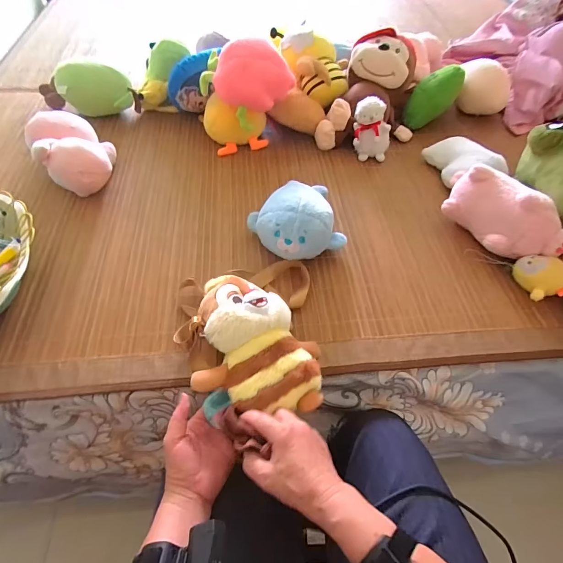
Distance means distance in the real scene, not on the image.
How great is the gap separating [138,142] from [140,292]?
463 mm

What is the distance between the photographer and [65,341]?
21.96 inches

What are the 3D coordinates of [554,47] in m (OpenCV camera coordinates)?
(0.757, -0.649, 0.986)

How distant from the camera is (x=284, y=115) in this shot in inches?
34.36

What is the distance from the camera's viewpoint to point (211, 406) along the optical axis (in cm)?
48.4

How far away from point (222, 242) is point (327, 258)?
8.10 inches

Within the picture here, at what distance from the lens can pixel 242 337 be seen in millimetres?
486

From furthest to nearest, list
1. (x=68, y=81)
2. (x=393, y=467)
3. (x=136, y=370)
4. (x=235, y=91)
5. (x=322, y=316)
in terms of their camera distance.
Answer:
(x=68, y=81) → (x=235, y=91) → (x=322, y=316) → (x=136, y=370) → (x=393, y=467)

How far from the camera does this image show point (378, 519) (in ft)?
1.131

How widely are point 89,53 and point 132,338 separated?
1.125m

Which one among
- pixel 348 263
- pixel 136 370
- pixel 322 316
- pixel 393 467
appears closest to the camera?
pixel 393 467

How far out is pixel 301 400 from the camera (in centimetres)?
46.9

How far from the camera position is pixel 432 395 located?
57.3cm

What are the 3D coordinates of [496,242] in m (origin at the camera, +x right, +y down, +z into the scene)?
(0.385, -0.070, 0.638)

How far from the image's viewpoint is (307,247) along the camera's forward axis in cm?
61.4

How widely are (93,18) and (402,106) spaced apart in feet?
3.914

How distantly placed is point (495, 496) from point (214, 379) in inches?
51.79

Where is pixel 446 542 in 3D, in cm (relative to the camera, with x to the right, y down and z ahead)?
(18.4, 29.0, 39.5)

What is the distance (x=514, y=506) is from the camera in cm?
121.0

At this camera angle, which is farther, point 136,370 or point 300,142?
point 300,142

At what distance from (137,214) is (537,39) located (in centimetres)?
121.5

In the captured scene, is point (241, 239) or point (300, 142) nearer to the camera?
point (241, 239)
